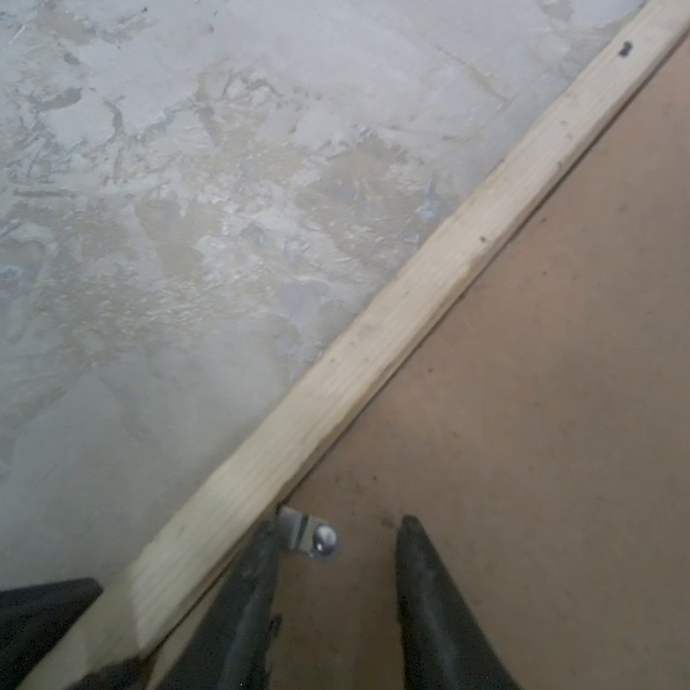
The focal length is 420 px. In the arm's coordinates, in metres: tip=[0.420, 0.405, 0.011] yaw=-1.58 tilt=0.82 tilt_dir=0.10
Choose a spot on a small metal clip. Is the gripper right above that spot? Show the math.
Small metal clip: pixel (304, 531)
Going straight down, the gripper lands at: (337, 543)
Gap right in the image ≈ -0.008 m
Gap up in the image ≈ 0.003 m
Image right, in the arm's axes = (cos(yaw), sin(yaw)) = (cos(-1.58), sin(-1.58)) = (-0.009, -1.000)
Image up, in the arm's axes = (-sin(yaw), cos(yaw)) = (1.000, -0.009)
Move = gap right × image right + gap up × image up = -0.008 × (-0.009, -1.000) + 0.003 × (1.000, -0.009) = (0.003, 0.008) m
New position = tip + move = (0.420, 0.405) + (0.003, 0.008) = (0.423, 0.413) m
Distance to move = √(0.003² + 0.008²) = 0.009 m
Lined up (within 0.02 m)? 0.009 < 0.02, so yes
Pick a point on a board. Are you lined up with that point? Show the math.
Board: pixel (684, 330)
Going straight down, the gripper lands at: (337, 543)
Gap right in the image ≈ 0.097 m
Gap up in the image ≈ 0.049 m
Image right, in the arm's axes = (cos(yaw), sin(yaw)) = (cos(-1.58), sin(-1.58)) = (-0.009, -1.000)
Image up, in the arm's axes = (-sin(yaw), cos(yaw)) = (1.000, -0.009)
Move = gap right × image right + gap up × image up = 0.097 × (-0.009, -1.000) + 0.049 × (1.000, -0.009) = (0.048, -0.097) m
New position = tip + move = (0.420, 0.405) + (0.048, -0.097) = (0.468, 0.308) m
Distance to move = √(0.048² + (-0.097)²) = 0.108 m
Lined up (within 0.02 m)? 0.108 ≥ 0.02, so no
